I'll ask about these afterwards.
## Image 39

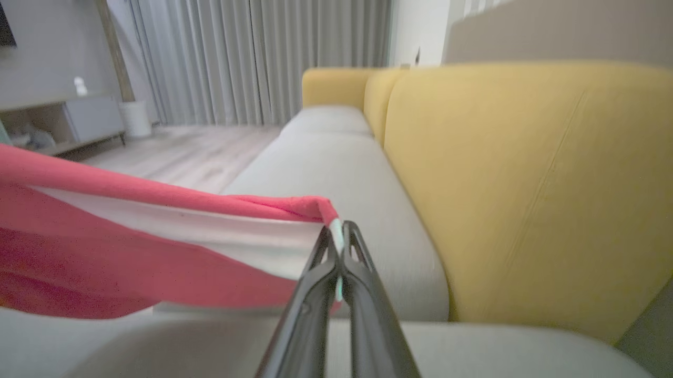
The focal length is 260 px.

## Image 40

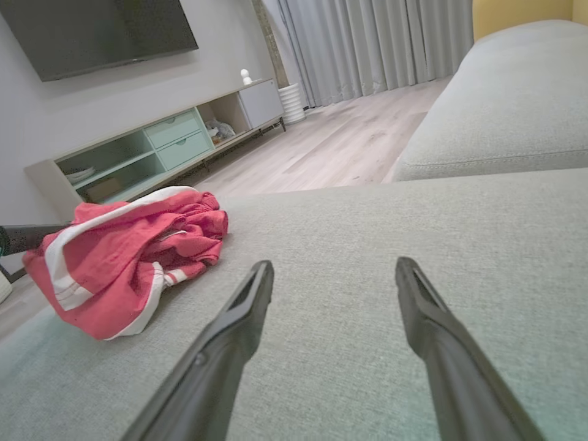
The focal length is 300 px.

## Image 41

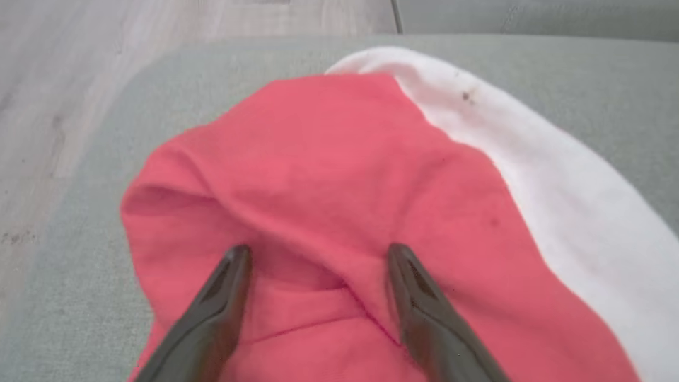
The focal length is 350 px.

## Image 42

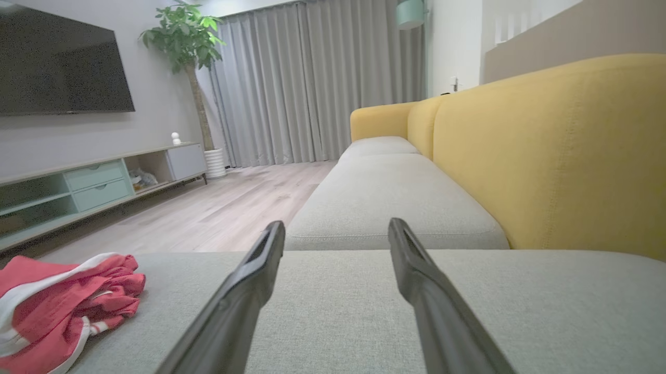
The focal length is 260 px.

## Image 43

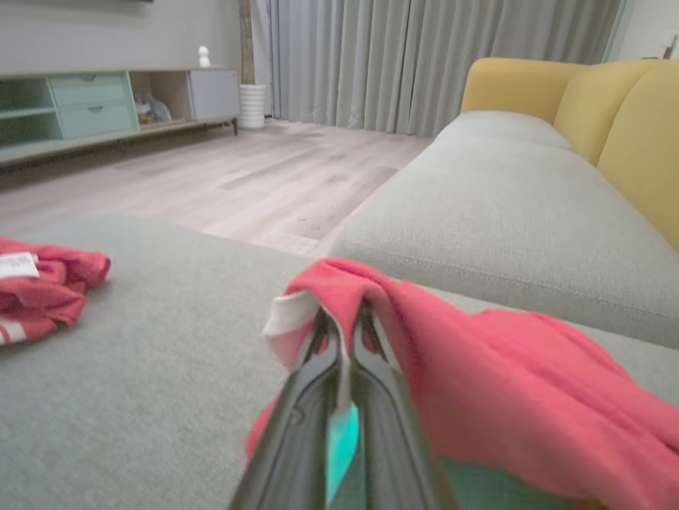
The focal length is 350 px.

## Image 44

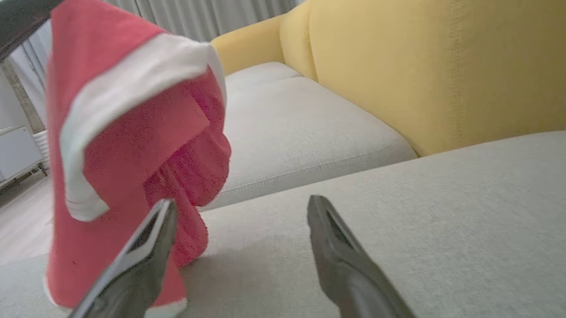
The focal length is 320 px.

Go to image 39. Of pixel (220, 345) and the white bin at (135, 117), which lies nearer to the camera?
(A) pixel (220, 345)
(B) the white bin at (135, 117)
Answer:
(A)
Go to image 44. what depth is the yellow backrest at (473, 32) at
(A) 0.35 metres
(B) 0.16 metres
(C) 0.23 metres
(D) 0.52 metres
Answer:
(D)
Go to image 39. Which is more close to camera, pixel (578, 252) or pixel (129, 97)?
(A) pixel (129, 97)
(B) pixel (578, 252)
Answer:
(B)
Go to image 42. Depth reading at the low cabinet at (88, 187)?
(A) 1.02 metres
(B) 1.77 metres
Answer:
(B)
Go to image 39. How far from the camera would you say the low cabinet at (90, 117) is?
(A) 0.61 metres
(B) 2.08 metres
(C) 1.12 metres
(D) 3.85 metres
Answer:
(B)
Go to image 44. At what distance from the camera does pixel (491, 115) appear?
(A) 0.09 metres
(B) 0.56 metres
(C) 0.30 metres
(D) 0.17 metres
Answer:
(B)
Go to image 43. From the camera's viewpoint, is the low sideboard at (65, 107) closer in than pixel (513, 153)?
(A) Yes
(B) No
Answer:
(B)
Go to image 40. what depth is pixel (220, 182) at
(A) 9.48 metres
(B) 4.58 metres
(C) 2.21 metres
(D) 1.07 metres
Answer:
(C)
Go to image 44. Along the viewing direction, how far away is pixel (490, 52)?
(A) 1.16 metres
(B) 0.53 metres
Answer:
(B)
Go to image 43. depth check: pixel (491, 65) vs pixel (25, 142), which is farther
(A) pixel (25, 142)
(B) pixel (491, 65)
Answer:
(B)
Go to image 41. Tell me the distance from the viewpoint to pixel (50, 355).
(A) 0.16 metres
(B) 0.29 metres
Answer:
(A)
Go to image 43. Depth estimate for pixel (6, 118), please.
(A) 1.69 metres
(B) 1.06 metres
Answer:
(A)
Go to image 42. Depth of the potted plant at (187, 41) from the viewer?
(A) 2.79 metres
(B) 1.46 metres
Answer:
(A)
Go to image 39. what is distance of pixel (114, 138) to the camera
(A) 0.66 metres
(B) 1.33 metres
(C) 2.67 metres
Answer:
(C)
